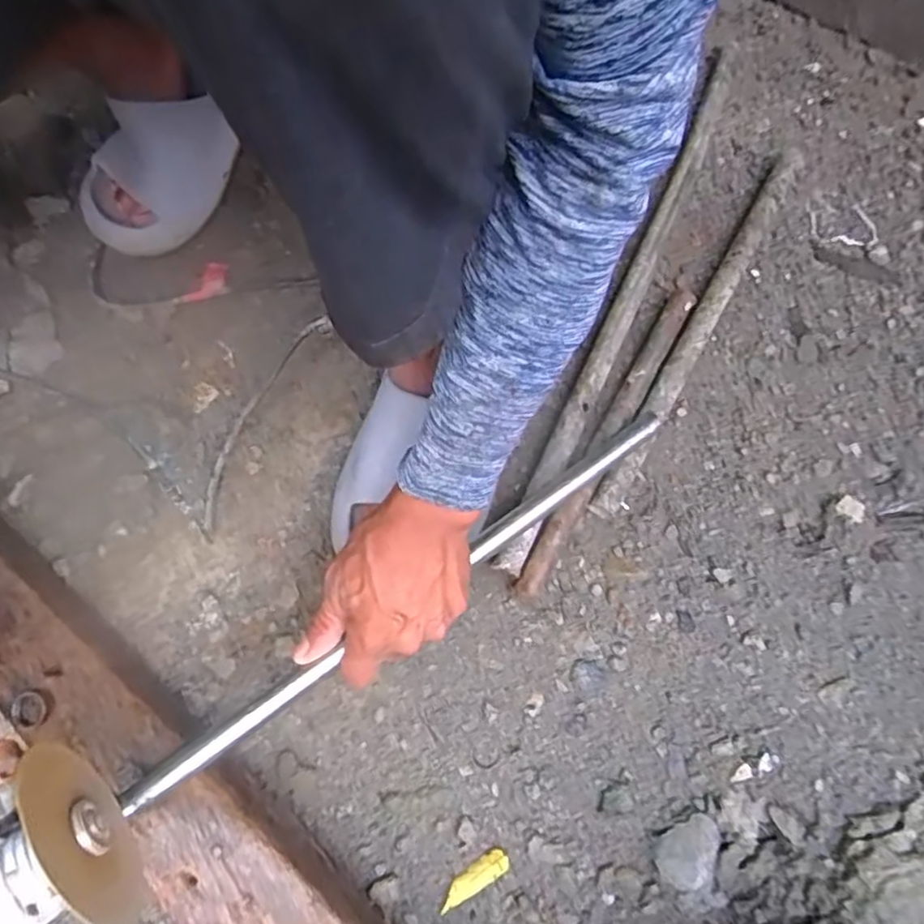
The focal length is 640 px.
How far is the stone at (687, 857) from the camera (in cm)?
45.5
